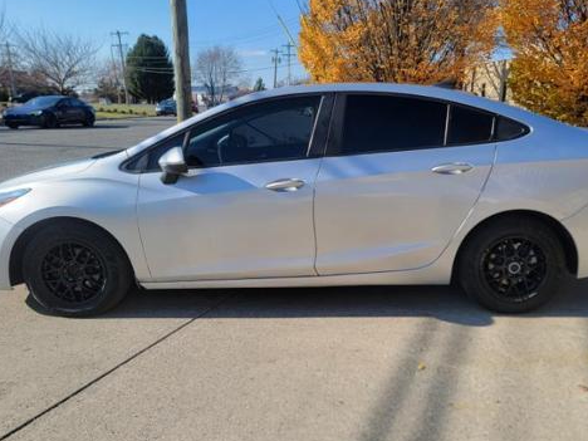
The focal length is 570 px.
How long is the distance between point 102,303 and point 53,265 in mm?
436

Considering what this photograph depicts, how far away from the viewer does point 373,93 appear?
13.0ft

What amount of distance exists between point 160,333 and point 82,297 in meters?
0.71

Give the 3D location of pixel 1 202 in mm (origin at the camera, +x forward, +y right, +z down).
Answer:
(4132, -2071, -124)

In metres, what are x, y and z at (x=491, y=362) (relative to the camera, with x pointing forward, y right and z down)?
(3.28, 1.16, 0.83)

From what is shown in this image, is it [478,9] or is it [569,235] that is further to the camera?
[478,9]

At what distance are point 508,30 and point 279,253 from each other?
8821mm

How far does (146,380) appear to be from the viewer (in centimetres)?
328

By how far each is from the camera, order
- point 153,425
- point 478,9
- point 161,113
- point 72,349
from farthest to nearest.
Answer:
point 161,113, point 478,9, point 72,349, point 153,425

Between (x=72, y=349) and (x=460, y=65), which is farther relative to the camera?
(x=460, y=65)

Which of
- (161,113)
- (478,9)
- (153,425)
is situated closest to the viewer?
(153,425)

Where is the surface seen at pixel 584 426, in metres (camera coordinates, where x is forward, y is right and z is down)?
(2.63, 1.38, 0.98)

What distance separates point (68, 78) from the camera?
6332 centimetres

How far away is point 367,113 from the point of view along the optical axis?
392 centimetres

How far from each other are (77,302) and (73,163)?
104 cm

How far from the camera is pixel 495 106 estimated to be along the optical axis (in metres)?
3.91

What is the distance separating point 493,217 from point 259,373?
187cm

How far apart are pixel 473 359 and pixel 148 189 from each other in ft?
7.80

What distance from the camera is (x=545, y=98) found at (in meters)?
11.0

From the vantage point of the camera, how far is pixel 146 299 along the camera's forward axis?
4.54m

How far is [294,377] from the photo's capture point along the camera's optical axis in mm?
3228

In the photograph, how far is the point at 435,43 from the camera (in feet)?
31.7
